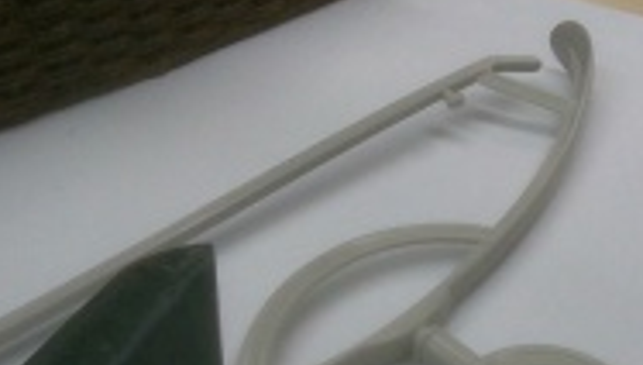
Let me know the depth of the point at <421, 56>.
approximately 17.0 inches

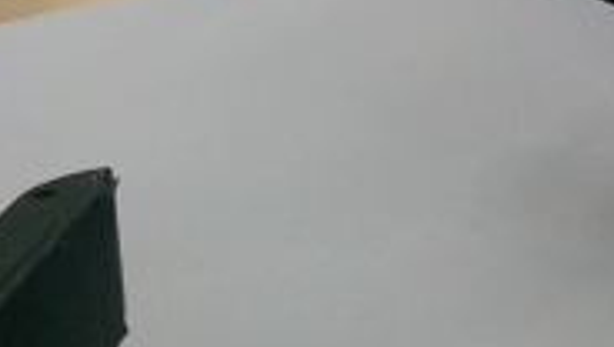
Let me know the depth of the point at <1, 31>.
approximately 18.2 inches

